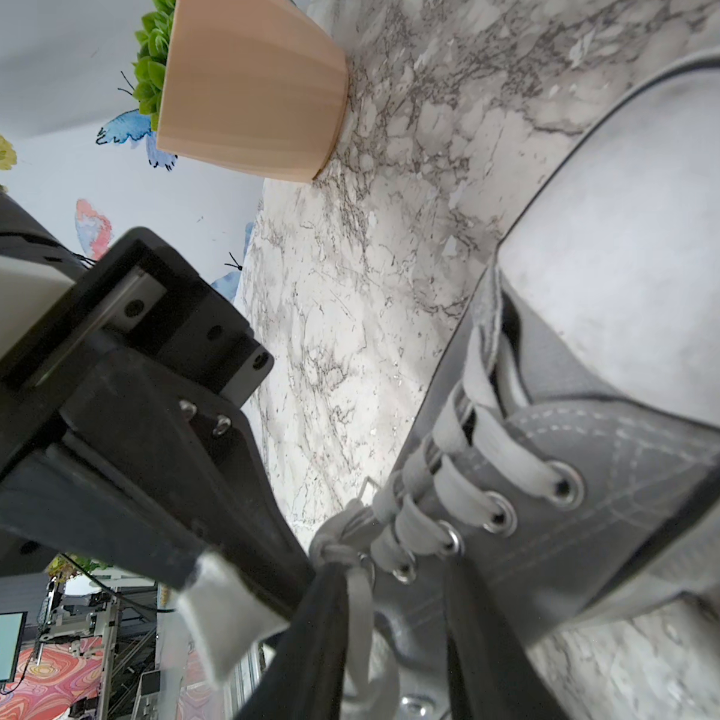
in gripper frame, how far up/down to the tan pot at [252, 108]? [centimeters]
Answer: 10.8 up
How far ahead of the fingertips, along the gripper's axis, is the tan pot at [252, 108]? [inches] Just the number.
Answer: 10.5
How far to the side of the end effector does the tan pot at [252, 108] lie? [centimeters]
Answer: 9.7 left
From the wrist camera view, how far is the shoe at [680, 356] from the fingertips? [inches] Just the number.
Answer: 3.0
